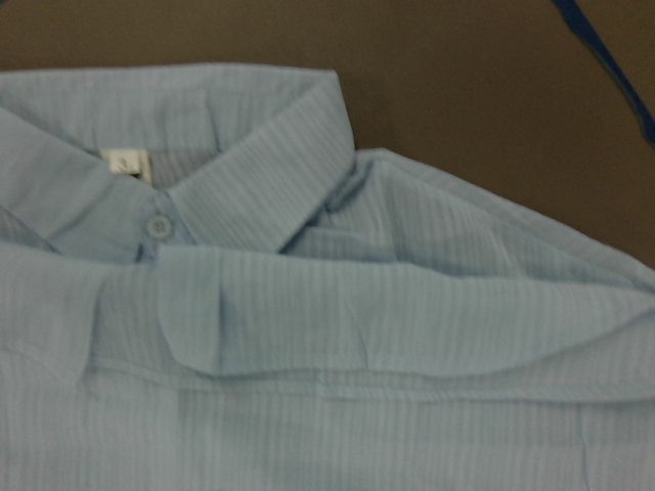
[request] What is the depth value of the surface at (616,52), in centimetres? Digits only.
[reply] 23.6
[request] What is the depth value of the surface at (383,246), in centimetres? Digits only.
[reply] 24.9
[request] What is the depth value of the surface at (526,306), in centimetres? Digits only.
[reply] 24.2
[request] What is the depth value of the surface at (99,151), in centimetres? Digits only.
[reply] 24.8
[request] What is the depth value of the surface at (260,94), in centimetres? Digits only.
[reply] 24.3
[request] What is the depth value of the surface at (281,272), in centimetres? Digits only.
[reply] 24.8
